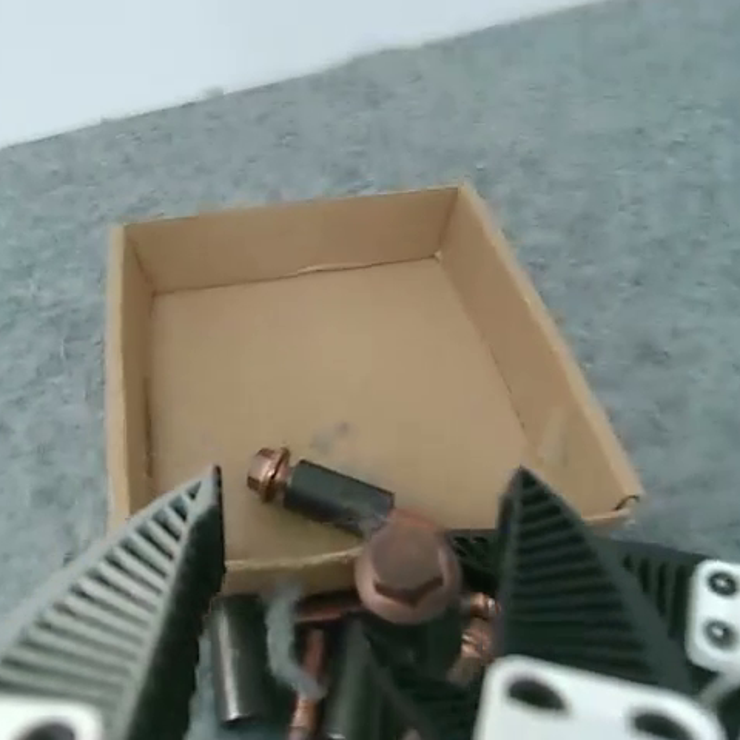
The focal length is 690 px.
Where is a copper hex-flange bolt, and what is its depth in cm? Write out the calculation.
Location: (409, 578)
Edge pixels: (357, 564), (460, 583)
Size in pixels = sqrt((460 - 357)^2 + (583 - 564)^2) = 105 px
Real size ≈ 2.0 cm
Distance from the camera = focal length * real size / size in pixels = 690 * 2.0 / 105 = 13.1 cm
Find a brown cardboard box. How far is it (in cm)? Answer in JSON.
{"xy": [370, 335], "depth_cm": 30.1}
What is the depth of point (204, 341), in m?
0.303
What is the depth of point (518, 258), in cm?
32.8
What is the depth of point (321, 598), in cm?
21.5
